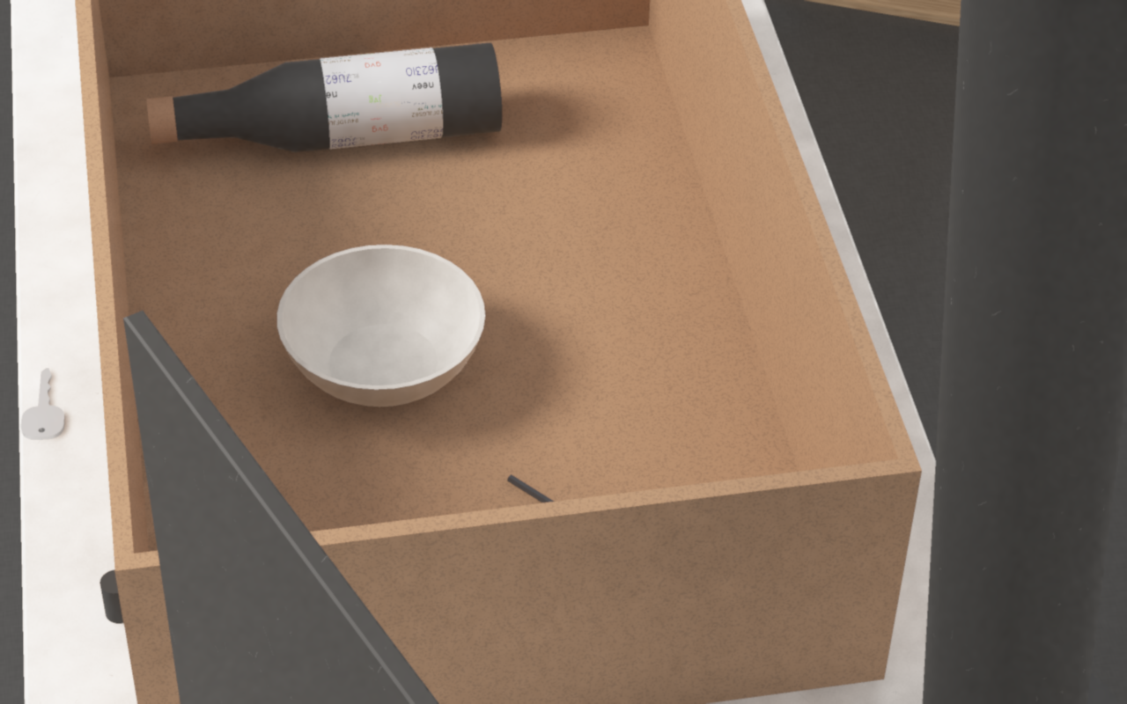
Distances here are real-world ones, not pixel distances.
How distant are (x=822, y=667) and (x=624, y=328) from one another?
11.60 inches

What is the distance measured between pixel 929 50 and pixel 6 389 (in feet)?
4.023

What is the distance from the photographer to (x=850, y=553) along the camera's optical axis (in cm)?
127.3

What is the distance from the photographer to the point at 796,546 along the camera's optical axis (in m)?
1.261

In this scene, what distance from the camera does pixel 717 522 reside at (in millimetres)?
1236

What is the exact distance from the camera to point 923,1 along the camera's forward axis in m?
3.169

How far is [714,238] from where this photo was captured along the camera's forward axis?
1604 mm

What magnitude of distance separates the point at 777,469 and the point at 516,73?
403mm

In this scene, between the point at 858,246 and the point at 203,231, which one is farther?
the point at 858,246

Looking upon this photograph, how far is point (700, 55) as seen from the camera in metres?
1.601

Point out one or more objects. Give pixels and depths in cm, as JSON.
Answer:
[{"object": "bowl", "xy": [381, 324], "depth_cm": 153.5}, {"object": "key", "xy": [43, 414], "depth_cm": 148.1}]

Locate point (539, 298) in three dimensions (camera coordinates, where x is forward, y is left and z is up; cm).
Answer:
(156.1, 1.5, 3.4)

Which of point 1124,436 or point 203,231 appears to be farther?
point 1124,436

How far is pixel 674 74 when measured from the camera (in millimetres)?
1690

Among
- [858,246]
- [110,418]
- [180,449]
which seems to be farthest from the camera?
[858,246]

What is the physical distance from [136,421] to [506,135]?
1.168 ft

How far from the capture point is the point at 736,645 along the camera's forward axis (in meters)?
1.310

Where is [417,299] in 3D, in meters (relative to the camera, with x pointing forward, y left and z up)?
(1.533, 0.090, 0.032)
